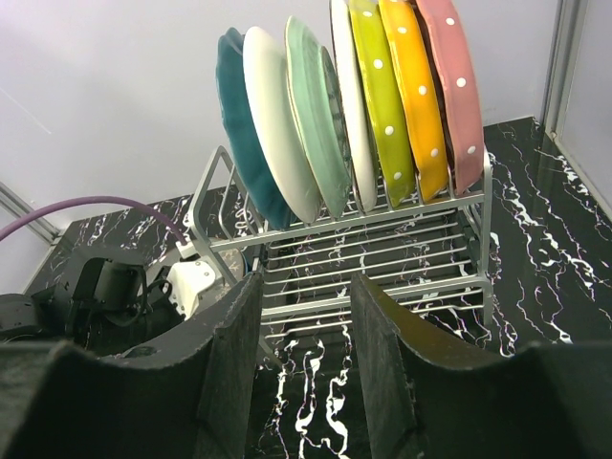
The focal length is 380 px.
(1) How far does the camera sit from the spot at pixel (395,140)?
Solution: 290 millimeters
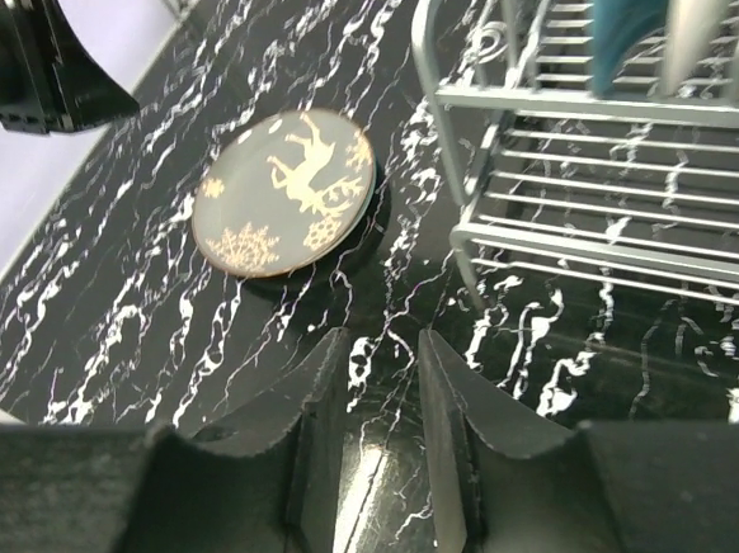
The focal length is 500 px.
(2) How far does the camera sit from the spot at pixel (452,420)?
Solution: 80 millimeters
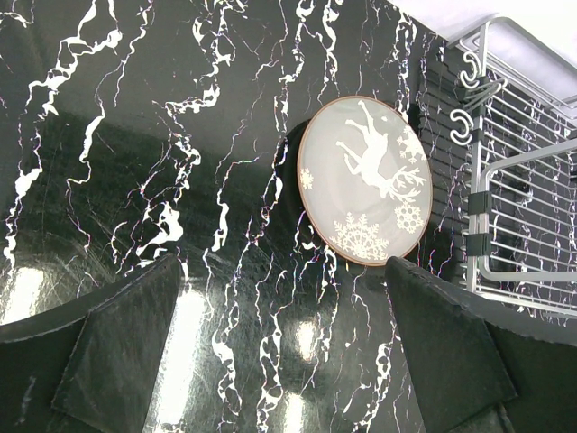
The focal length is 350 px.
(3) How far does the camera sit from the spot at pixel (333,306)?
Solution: 429 millimeters
